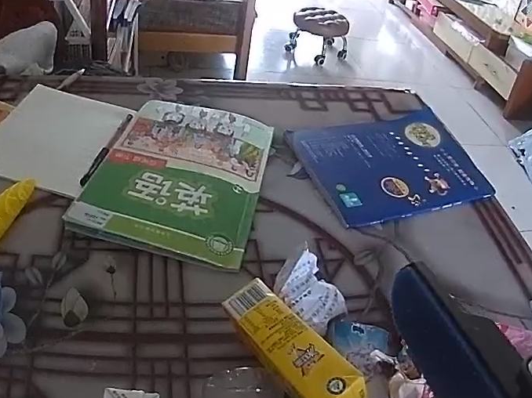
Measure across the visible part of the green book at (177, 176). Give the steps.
Physical span ~ 18.3 cm
Edges: (105, 157), (257, 199)
Span in pixels = sqrt((257 - 105)**2 + (199 - 157)**2) = 158 px
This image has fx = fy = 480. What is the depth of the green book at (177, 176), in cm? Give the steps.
Distance = focal length * physical span / span in pixels = 480 * 18.3 / 158 = 55.6 cm
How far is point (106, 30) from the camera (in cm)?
106.6
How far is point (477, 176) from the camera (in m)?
0.589
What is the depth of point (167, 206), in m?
0.502
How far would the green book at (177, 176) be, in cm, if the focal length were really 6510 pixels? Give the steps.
Distance = focal length * physical span / span in pixels = 6510 * 18.3 / 158 = 754.0 cm
